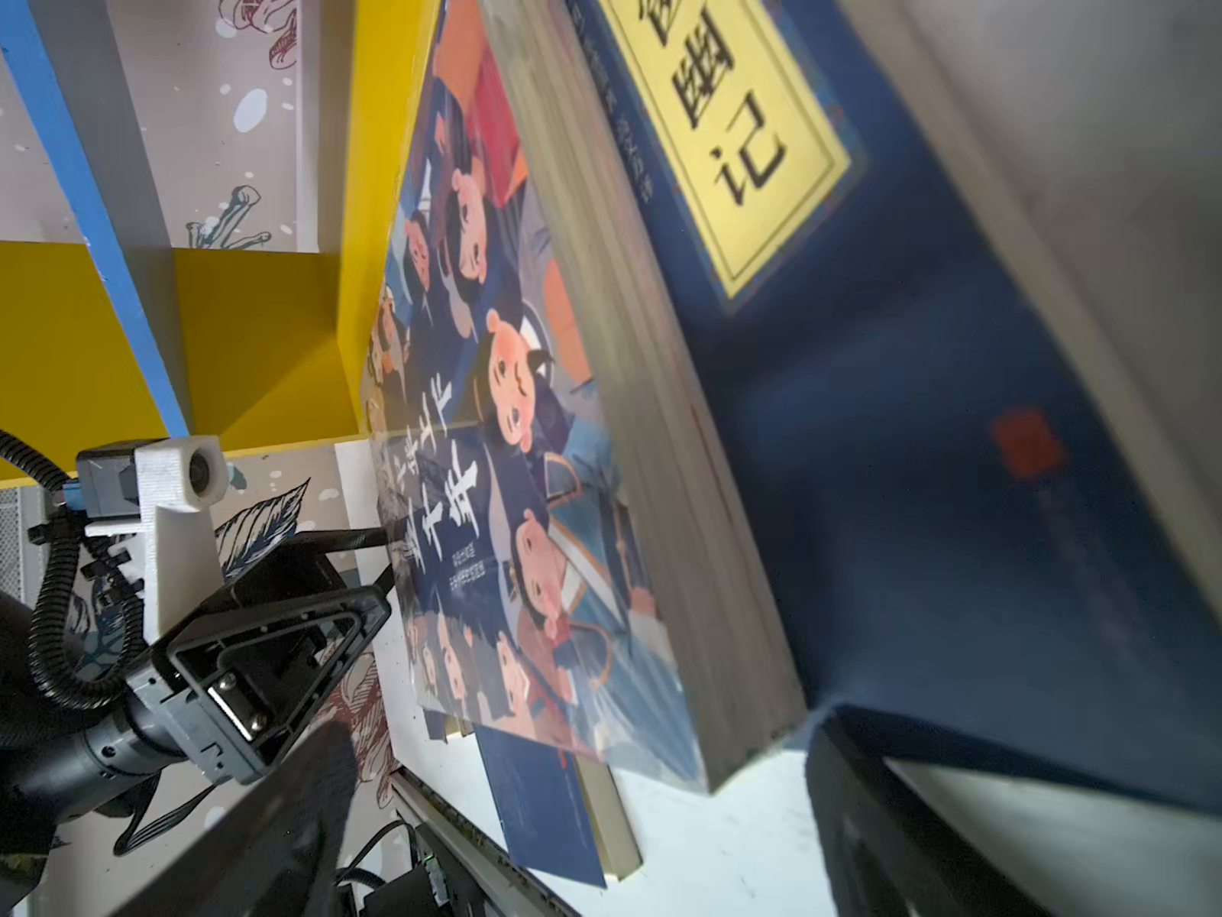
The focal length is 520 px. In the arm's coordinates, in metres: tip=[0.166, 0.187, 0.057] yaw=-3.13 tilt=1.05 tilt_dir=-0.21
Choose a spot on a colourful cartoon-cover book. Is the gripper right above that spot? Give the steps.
Colourful cartoon-cover book: at (538, 638)
Where the gripper would land: (627, 721)
Error right in the image ~ -0.038 m
Error up in the image ~ -0.005 m (measured in the arm's xy plane; from this camera angle, the point appears above the landing spot)
Image right, in the arm's axes = (cos(yaw), sin(yaw)) = (cos(-3.13), sin(-3.13)) = (-1.000, -0.012)
Image up, in the arm's axes = (-sin(yaw), cos(yaw)) = (0.012, -1.000)
Move = error right * image right + error up * image up = -0.038 * (-1.000, -0.012) + (-0.005) * (0.012, -1.000) = (0.038, 0.005) m
Goal = tip + move = (0.166, 0.187) + (0.038, 0.005) = (0.204, 0.192) m
Length of the move = sqrt(0.038**2 + 0.005**2) = 0.038 m
Lined up (within 0.02 m)? 0.038 >= 0.02, so no
